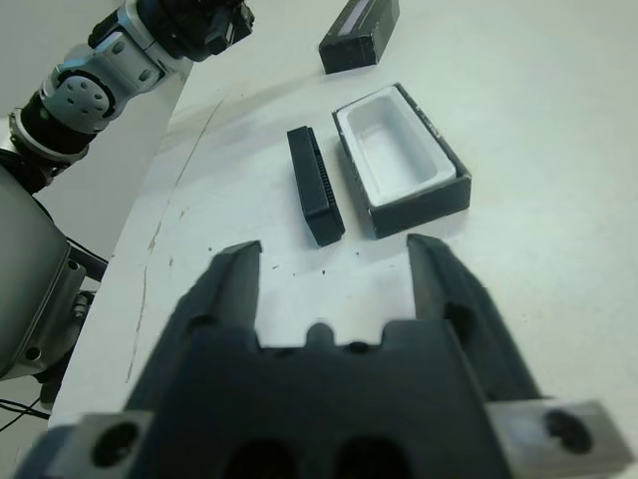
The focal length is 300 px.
Measured from the camera, the farther of the point at (351, 79) and the point at (15, 79) is the point at (15, 79).
The depth at the point at (540, 60) is 0.200 m.
The distance between the lens and the point at (579, 53) is 0.191 m.
The depth at the point at (294, 120) is 0.266 m.
